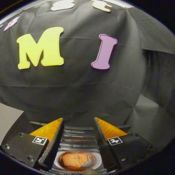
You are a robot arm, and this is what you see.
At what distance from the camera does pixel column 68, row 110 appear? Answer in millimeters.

624mm

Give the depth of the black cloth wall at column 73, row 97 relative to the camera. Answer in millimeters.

584mm

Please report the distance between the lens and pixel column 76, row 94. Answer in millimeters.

579mm

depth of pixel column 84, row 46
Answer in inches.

16.9in

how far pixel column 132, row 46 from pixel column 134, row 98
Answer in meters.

0.458m

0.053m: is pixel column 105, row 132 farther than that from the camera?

Yes

